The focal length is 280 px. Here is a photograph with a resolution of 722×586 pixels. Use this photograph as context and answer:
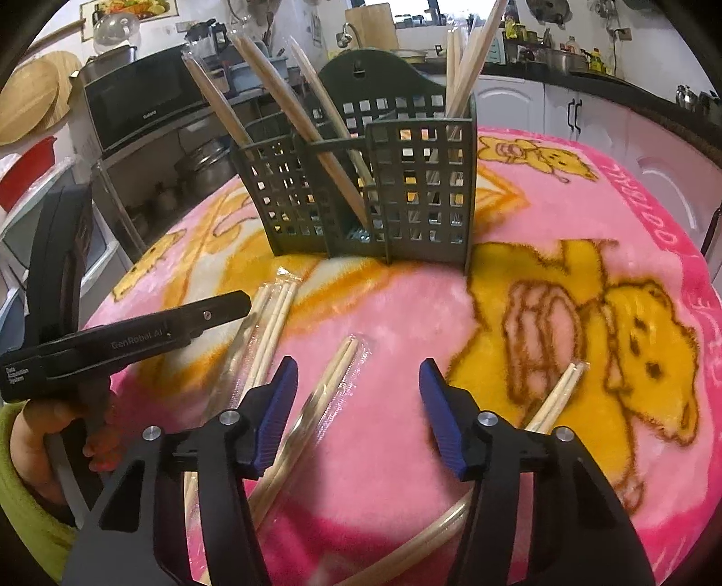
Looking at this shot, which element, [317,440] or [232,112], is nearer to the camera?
[317,440]

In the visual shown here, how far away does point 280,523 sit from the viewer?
0.307 ft

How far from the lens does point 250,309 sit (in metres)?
0.198

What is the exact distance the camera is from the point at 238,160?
0.183 metres

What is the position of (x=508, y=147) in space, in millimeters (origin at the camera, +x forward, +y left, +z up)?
(372, -255, 253)

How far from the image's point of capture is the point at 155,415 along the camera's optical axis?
144mm

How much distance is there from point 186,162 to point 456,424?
1.162 metres

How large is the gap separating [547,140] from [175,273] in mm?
681

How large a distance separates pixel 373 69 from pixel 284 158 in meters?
0.103

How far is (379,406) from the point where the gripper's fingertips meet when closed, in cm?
2.2

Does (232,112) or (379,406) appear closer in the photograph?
(379,406)

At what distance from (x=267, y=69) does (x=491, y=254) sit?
0.201 meters

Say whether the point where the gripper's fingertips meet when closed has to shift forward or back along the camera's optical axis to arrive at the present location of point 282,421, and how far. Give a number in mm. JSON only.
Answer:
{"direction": "back", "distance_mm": 35}

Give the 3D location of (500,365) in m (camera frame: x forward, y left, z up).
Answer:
(0.132, -0.076, -0.037)

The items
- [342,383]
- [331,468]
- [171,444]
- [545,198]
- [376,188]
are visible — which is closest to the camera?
[171,444]

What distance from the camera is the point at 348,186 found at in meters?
0.183

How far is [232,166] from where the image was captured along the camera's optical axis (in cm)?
95.0

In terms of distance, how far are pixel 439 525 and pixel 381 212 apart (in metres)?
0.180

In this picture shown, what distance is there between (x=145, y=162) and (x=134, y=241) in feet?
1.752

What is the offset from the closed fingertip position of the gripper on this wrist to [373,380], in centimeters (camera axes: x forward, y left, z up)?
(1.4, -0.7, -0.9)

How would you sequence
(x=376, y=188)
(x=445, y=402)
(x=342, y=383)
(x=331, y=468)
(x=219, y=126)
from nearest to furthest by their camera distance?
1. (x=445, y=402)
2. (x=331, y=468)
3. (x=342, y=383)
4. (x=376, y=188)
5. (x=219, y=126)

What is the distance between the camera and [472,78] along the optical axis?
10.6 centimetres

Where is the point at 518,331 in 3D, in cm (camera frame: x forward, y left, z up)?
(14.4, -9.4, -2.1)

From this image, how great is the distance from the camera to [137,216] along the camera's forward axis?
0.781m

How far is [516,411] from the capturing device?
0.112 meters

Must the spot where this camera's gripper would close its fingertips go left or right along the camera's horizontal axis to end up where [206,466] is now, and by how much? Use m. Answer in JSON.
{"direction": "left", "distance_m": 0.040}
